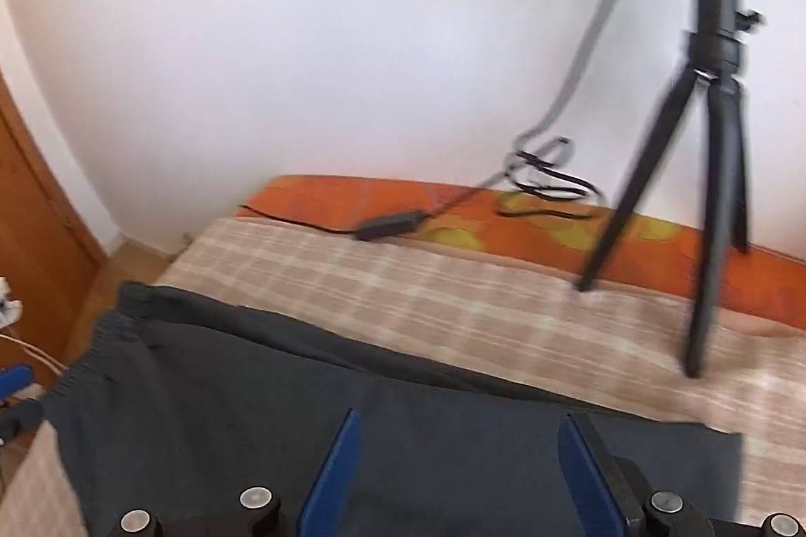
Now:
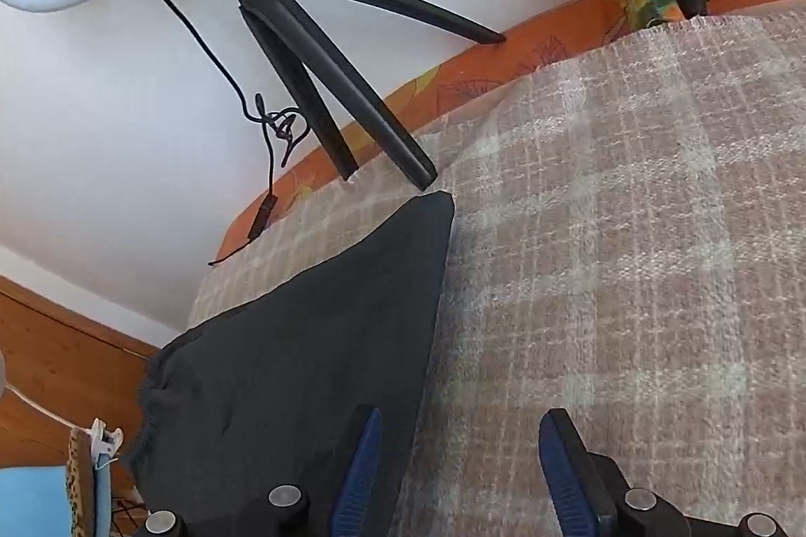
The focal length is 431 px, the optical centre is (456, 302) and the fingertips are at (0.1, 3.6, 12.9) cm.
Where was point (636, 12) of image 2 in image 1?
out of view
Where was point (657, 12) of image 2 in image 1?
out of view
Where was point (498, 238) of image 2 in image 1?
[759, 469]
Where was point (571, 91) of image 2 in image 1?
out of view
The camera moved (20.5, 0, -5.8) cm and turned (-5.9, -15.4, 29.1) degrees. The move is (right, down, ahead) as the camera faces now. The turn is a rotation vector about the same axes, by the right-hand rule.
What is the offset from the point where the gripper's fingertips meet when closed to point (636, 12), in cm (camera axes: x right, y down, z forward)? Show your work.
In image 1: out of view, so can't triangulate
Depth ≈ 15.7 cm
Right of the camera ≈ 8.6 cm
Down from the camera ≈ -13.8 cm
Offset = (right, down, depth) - fingertips = (8.6, -13.8, 15.7) - (0.1, 3.6, 12.9) = (8.5, -17.4, 2.8) cm
Between the fingers? no
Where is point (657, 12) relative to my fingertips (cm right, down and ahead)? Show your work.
In image 1: out of view, so can't triangulate
Depth ≈ 14.7 cm
Right of the camera ≈ 9.2 cm
Down from the camera ≈ -13.2 cm
Offset = (right, down, depth) - fingertips = (9.2, -13.2, 14.7) - (0.1, 3.6, 12.9) = (9.1, -16.8, 1.8) cm
Between the fingers? no
